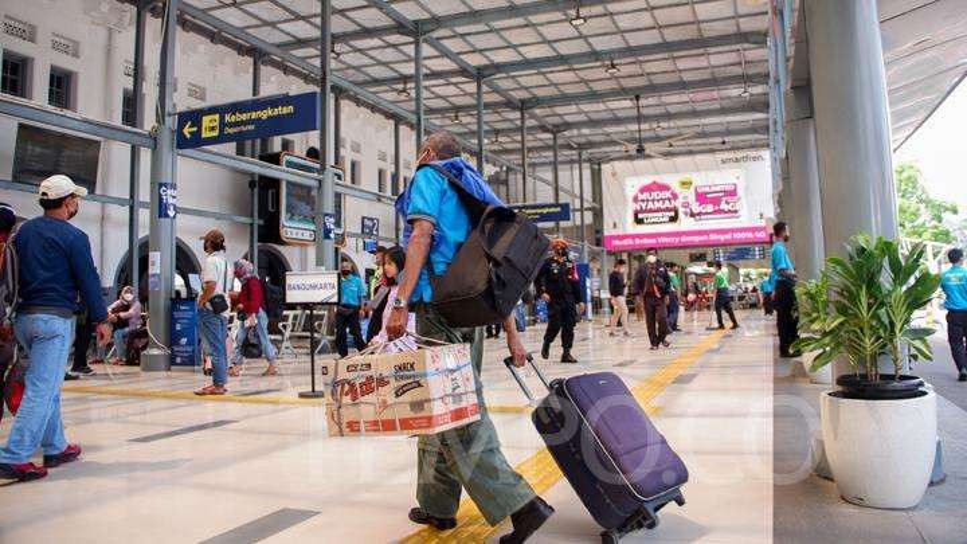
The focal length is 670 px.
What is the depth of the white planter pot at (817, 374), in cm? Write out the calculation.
Opposite edges: (814, 352), (814, 383)
Actual span: about 28.0 cm
Apparent span = 383 - 352 = 31 px
Depth = focal length * actual span / apparent span = 670 * 28.0 / 31 = 605.2 cm
